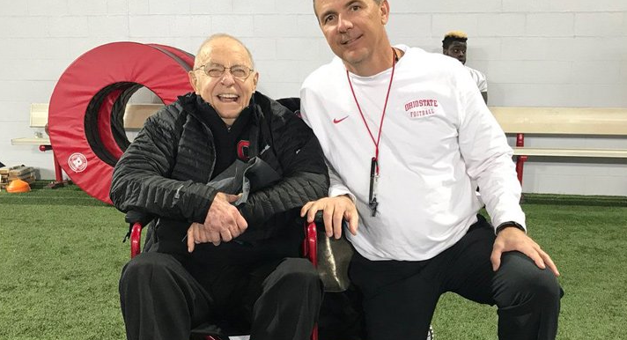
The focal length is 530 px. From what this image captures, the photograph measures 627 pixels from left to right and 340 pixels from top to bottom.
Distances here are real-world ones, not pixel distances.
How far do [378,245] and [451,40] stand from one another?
8.86 ft

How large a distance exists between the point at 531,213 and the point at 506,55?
1332mm

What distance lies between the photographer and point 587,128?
422cm

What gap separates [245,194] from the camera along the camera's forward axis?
1.46m

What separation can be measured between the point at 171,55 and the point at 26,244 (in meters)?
1.48

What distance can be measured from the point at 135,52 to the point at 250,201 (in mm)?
2459

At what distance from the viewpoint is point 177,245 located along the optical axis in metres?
1.52

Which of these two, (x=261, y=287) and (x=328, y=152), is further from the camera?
(x=328, y=152)

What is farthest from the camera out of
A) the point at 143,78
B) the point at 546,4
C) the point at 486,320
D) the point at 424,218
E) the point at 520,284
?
the point at 546,4

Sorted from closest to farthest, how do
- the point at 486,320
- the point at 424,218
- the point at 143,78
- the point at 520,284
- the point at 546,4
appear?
the point at 520,284
the point at 424,218
the point at 486,320
the point at 143,78
the point at 546,4

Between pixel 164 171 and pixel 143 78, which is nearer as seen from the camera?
pixel 164 171

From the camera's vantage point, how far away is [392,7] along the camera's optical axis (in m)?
4.34

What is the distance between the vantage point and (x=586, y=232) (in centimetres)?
335

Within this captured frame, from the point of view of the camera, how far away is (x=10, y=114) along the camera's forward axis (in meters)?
4.94

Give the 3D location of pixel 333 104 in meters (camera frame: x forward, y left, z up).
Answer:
(1.63, -0.06, 0.20)

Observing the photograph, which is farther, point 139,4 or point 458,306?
point 139,4

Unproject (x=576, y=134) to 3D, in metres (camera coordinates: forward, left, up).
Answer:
(4.29, -2.12, 0.29)

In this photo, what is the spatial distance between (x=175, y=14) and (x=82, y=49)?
919 millimetres

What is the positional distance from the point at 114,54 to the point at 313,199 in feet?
8.54

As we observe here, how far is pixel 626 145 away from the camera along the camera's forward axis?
431 centimetres

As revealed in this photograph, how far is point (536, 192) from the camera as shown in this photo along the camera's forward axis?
4.48 meters

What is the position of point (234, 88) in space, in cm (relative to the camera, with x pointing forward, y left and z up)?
(162, 24, 25)

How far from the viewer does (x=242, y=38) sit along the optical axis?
180 inches
